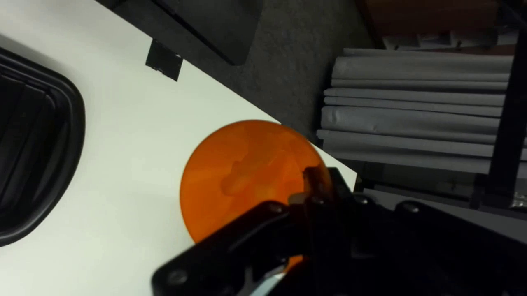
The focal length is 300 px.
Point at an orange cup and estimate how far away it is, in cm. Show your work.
Position in the image: (250, 160)
Edge pixels: (179, 197), (311, 144)
Apparent size = √((311 - 179)² + (197 - 144)²) = 142 px
Real size ≈ 8.8 cm
Depth = focal length · real size / apparent size = 300 · 8.8 / 142 = 18.6 cm
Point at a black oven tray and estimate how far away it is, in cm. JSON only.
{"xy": [78, 111], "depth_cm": 28.6}
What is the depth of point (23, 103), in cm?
27.2
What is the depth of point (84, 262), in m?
0.34
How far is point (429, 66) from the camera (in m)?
2.15
